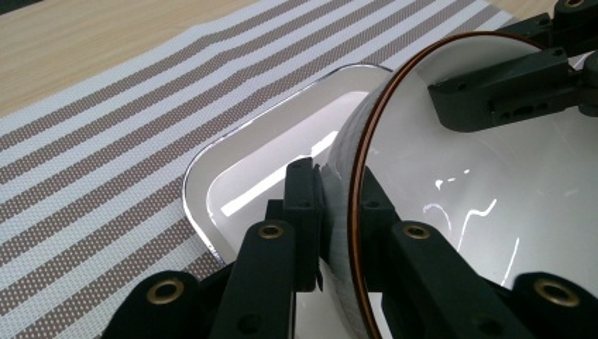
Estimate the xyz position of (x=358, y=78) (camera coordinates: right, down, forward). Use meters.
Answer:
(0.040, -0.061, 0.203)

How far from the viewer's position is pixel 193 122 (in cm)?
19.4

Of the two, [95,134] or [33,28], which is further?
[33,28]

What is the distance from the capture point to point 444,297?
0.165 feet

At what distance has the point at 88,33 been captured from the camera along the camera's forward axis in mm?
233

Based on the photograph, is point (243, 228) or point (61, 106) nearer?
point (243, 228)

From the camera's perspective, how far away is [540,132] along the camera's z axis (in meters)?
0.111

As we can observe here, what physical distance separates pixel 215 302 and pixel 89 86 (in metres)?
0.204

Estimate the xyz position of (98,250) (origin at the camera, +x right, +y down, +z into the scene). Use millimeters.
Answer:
(-100, 40, 151)

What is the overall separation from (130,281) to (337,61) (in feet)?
0.627

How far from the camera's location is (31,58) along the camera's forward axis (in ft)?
0.710

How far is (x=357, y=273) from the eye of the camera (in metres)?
0.067

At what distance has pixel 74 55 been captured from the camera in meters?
0.220

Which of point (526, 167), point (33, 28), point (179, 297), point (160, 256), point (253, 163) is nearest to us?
point (179, 297)

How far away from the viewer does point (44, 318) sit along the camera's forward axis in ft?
0.445

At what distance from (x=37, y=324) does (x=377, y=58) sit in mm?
251

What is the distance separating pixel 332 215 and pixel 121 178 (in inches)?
5.59
